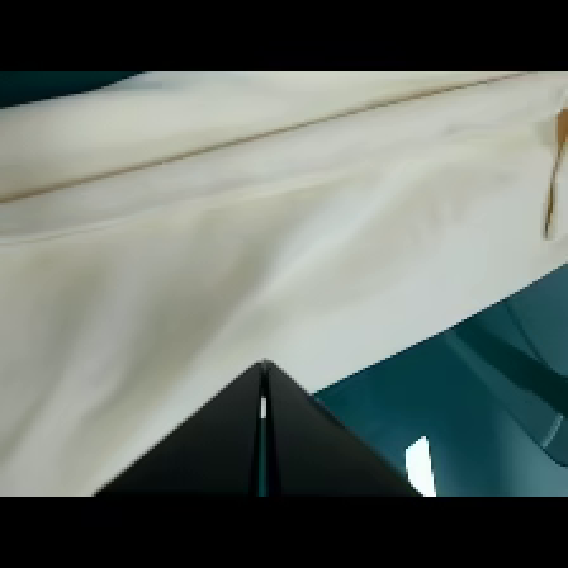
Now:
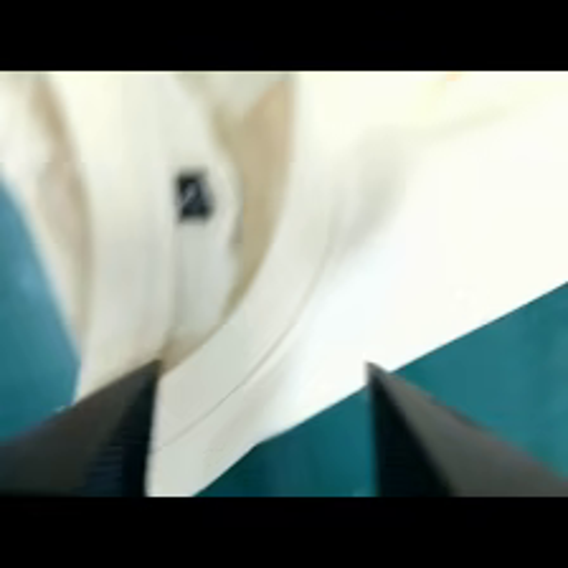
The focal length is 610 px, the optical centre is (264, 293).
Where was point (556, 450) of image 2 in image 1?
out of view
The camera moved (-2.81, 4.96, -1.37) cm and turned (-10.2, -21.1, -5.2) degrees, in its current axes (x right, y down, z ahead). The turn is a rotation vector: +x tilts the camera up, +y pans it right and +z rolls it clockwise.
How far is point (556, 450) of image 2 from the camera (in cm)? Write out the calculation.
Match in image 1: out of view, so can't triangulate
Estimated depth ~ 36.6 cm
